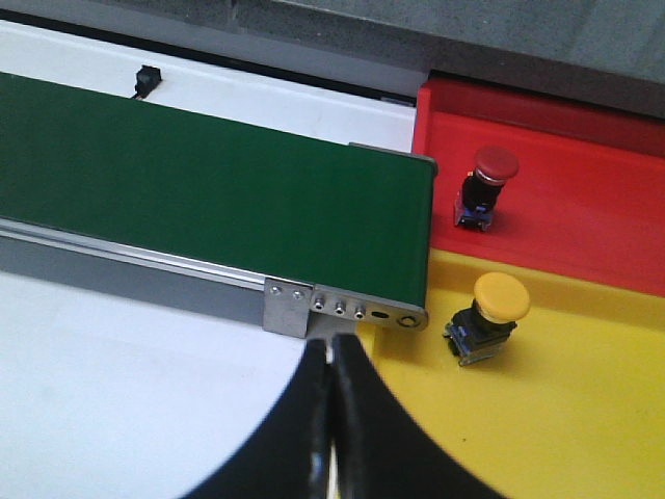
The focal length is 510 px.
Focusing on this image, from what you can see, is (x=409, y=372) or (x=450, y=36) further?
(x=450, y=36)

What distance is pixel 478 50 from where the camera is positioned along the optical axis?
0.52 metres

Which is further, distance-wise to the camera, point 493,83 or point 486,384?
point 493,83

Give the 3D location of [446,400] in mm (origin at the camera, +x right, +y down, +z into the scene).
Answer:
(85, 119, 375)

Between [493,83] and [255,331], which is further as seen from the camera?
[493,83]

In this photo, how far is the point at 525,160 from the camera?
557mm

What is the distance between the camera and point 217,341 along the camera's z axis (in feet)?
1.27

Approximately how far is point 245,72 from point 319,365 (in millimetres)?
561

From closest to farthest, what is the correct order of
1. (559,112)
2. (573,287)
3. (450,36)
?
(573,287) → (450,36) → (559,112)

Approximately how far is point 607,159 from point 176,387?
504 mm

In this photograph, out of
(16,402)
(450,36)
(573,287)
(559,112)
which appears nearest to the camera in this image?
(16,402)

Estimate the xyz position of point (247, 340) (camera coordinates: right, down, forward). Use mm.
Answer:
(-62, 78, 390)

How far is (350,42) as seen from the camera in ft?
1.79

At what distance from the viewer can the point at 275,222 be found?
37.5cm

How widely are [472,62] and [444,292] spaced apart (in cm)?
25.5

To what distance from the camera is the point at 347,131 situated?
1.840ft

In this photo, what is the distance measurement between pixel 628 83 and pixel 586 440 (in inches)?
13.97

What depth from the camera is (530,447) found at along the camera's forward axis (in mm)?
359

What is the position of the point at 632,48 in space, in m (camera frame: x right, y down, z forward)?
(0.322, -0.201, 0.549)

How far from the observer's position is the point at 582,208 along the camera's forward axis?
0.52 metres

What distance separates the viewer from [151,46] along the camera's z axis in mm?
612

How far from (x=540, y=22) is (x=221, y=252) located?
0.44 meters

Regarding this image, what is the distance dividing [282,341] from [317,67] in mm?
341
